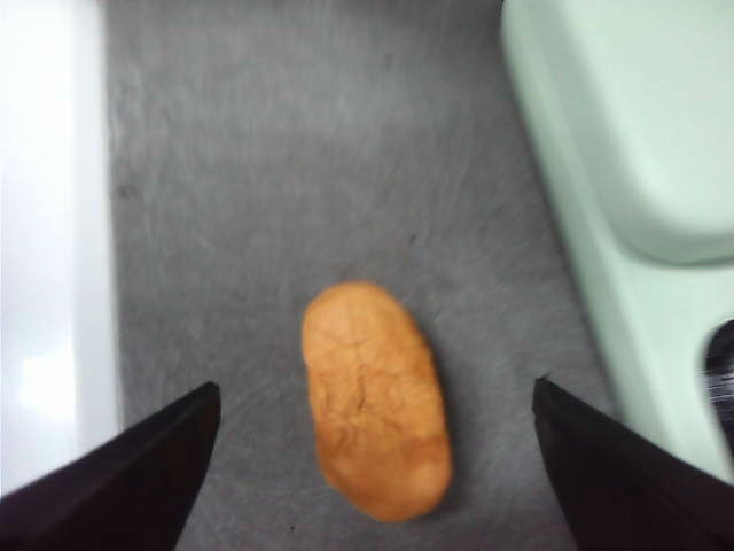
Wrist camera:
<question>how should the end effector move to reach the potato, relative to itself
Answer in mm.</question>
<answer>Left 1 millimetre / down 49 millimetres / forward 53 millimetres.</answer>
